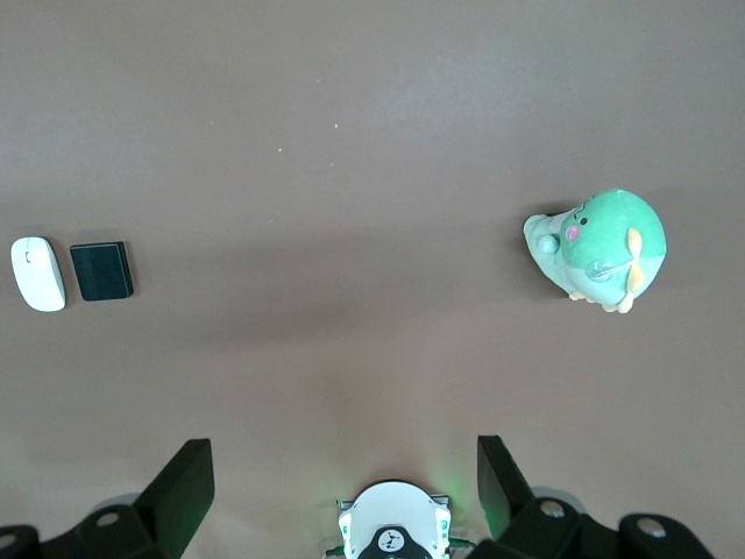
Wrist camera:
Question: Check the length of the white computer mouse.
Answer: I'd say 112mm.

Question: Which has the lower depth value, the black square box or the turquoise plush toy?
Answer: Closer: the turquoise plush toy

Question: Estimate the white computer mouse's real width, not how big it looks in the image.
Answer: 63mm

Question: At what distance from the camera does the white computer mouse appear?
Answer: It's 650mm away.

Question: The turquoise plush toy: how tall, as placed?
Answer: Its top is 181mm up.

